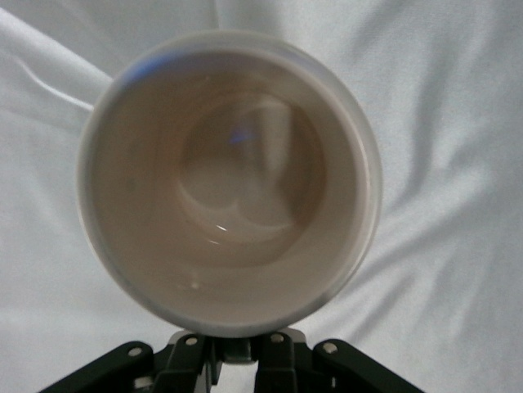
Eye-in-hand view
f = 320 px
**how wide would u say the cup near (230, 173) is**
That'd be about 133 millimetres.

